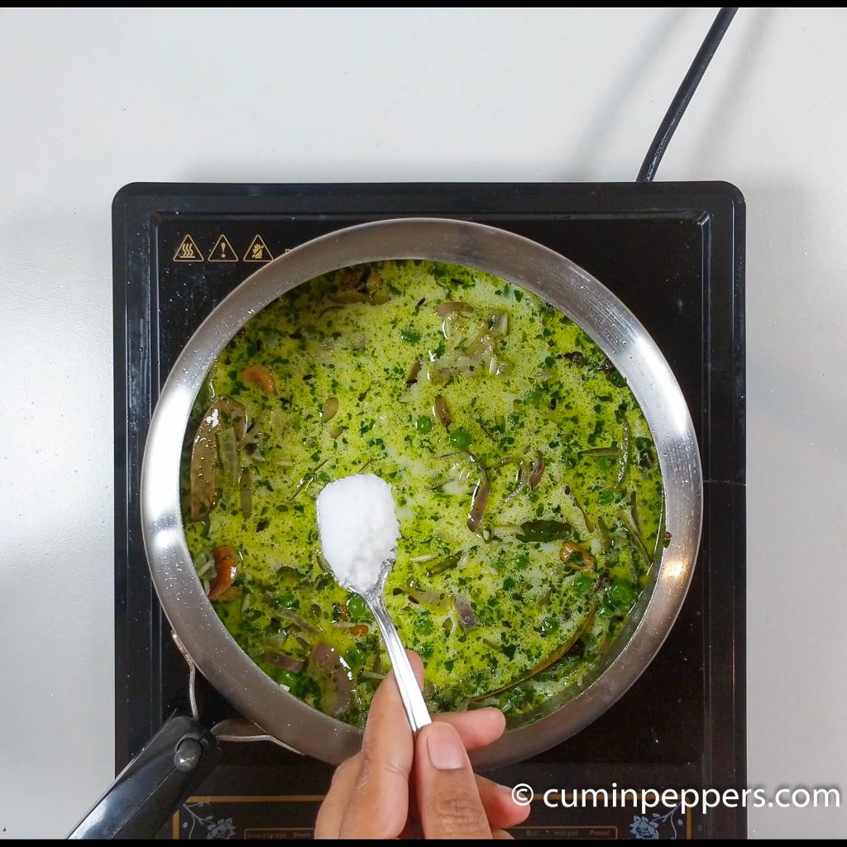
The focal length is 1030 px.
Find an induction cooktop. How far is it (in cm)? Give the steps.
Position in the image: (702, 355)
Edges: (117, 198), (743, 705)
Size in pixels = √((743 - 117)² + (705 - 198)²) = 806 px
True size ≈ 34.7 cm
Depth = focal length · true size / size in pixels = 1030 · 34.7 / 806 = 44.3 cm
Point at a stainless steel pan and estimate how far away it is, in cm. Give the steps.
Position in the image: (523, 274)
Edges: (150, 557), (683, 400)
Size in pixels = √((683 - 150)² + (557 - 400)²) = 556 px
True size ≈ 21.7 cm
Depth = focal length · true size / size in pixels = 1030 · 21.7 / 556 = 40.2 cm
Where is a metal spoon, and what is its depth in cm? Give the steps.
Position in the image: (390, 641)
Edges: (319, 497), (424, 726)
Size in pixels = √((424 - 319)² + (726 - 497)²) = 252 px
True size ≈ 9.9 cm
Depth = focal length · true size / size in pixels = 1030 · 9.9 / 252 = 40.5 cm
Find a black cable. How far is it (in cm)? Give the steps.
Position in the image: (685, 93)
Edges: (641, 180), (729, 6)
Size in pixels = √((729 - 641)² + (180 - 6)²) = 195 px
True size ≈ 8.9 cm
Depth = focal length · true size / size in pixels = 1030 · 8.9 / 195 = 47.0 cm
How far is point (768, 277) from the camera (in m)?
0.485
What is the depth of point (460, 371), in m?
0.427
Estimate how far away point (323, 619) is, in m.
0.429
